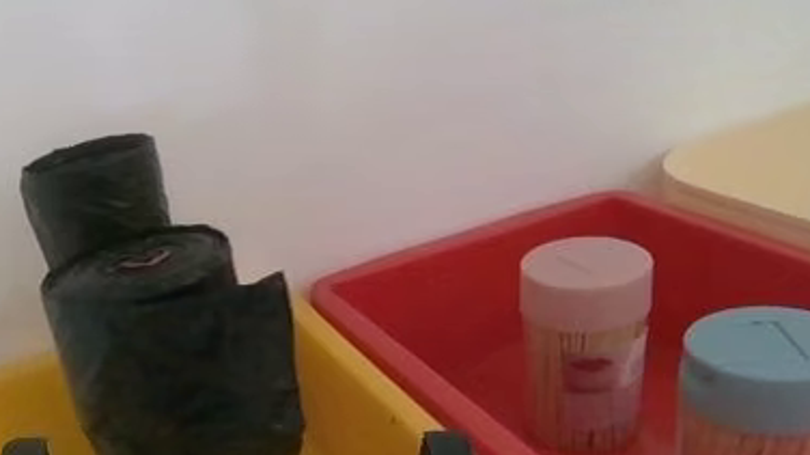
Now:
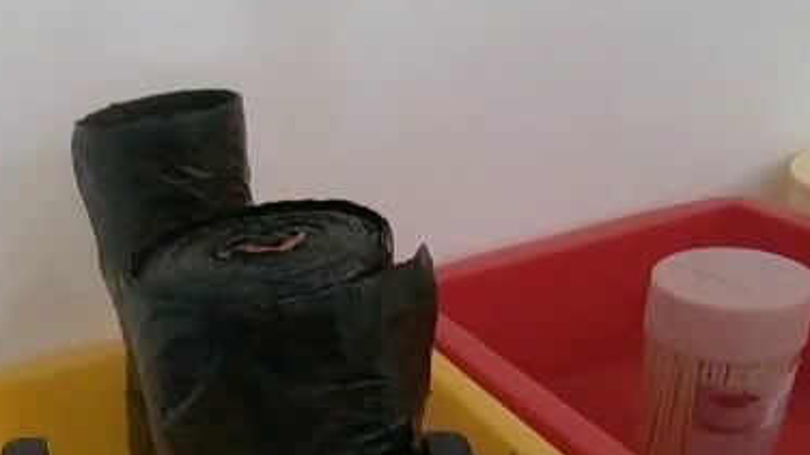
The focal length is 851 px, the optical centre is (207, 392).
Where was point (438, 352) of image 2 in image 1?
[341, 343]
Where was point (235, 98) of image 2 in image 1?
[149, 140]
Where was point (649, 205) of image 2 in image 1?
[541, 202]
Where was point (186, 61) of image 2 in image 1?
[120, 106]
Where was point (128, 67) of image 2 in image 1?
[71, 115]
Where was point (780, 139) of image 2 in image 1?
[651, 138]
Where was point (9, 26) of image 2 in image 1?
out of view
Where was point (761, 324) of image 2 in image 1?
[604, 300]
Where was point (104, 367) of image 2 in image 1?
hidden
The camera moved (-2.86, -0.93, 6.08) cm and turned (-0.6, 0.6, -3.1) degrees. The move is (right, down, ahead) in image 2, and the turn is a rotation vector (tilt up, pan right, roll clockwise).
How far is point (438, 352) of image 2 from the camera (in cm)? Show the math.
Match in image 1: (341, 343)
Lens distortion: small
Without the rotation = (341, 343) rotated by (0.6, -0.6, 3.1) degrees = (335, 341)
Parallax in x = 335 − 438 = -103 px
Pixels from centre = 335 − 207 = 128 px
Depth = (focal length × move right − pixels from centre × move ahead) ÷ parallax = (851 × (-2.86) − 128 × 6.08) ÷ (-103) = (-2433.86 − 778.24) ÷ (-103) = -3212.1 ÷ (-103) = 31.2 cm
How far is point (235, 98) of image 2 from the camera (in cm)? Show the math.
Match in image 1: (149, 140)
Lens distortion: small
Without the rotation = (149, 140) rotated by (0.6, -0.6, 3.1) degrees = (154, 127)
Parallax in x = 154 − 235 = -81 px
Pixels from centre = 154 − 207 = -53 px
Depth = (focal length × move right − pixels from centre × move ahead) ÷ parallax = (851 × (-2.86) − (-53) × 6.08) ÷ (-81) = (-2433.86 − (-322.24)) ÷ (-81) = -2111.62 ÷ (-81) = 26.1 cm
